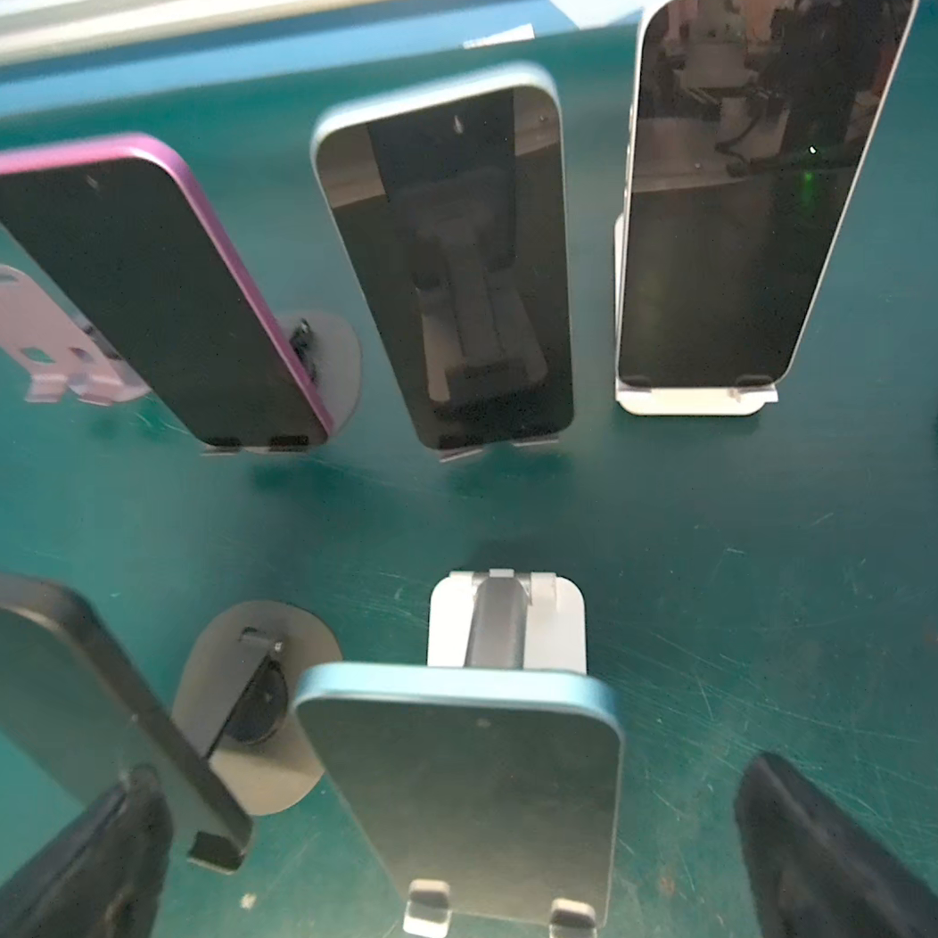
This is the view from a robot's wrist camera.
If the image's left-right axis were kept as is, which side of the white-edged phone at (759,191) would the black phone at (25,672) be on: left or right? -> left
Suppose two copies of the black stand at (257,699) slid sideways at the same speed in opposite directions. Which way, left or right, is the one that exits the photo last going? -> right
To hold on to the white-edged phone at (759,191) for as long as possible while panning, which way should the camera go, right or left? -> right
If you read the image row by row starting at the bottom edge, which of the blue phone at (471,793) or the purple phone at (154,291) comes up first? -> the blue phone
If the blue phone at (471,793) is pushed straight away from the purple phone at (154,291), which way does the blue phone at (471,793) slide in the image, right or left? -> right
